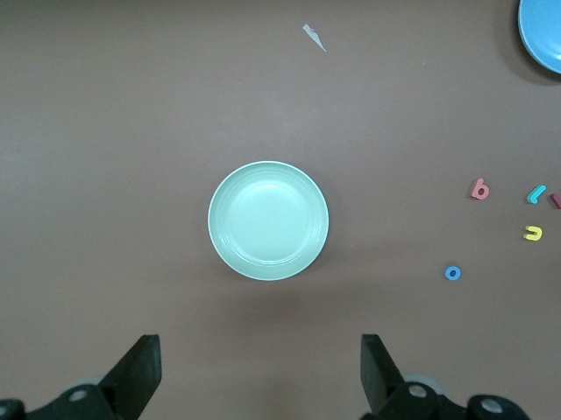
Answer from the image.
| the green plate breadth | 19.7 centimeters |
